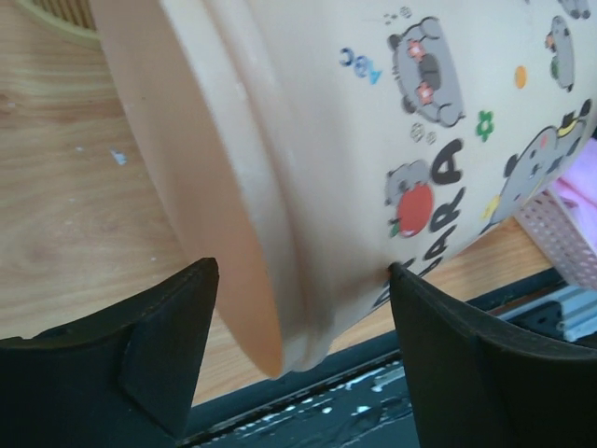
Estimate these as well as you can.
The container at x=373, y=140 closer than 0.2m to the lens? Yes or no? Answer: Yes
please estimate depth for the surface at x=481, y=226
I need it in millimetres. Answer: 179
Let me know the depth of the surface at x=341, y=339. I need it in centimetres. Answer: 38.0
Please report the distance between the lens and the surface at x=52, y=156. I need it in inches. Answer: 10.8
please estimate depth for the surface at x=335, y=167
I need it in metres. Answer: 0.114
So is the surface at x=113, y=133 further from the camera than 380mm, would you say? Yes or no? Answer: No
